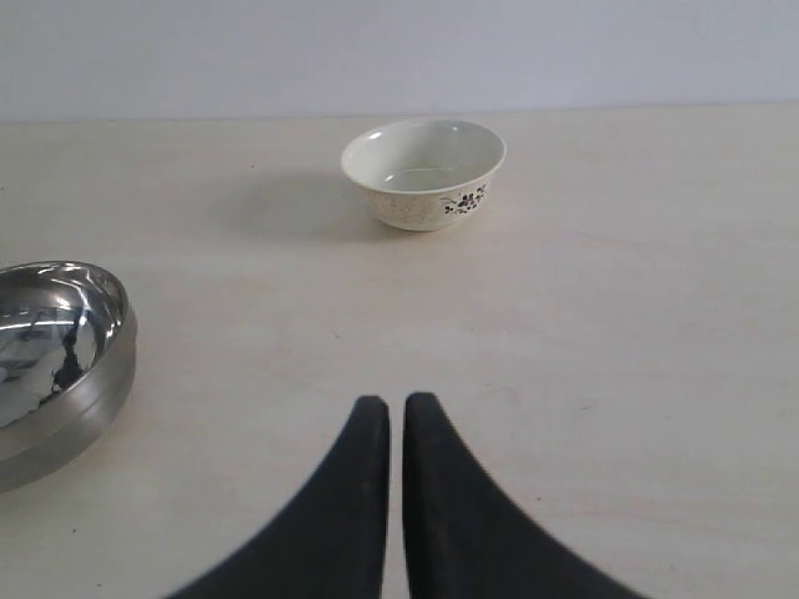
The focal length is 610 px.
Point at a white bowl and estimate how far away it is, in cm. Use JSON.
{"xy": [422, 174], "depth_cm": 52.4}
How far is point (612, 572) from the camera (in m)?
0.26
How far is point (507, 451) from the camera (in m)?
0.31
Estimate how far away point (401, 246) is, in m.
0.47
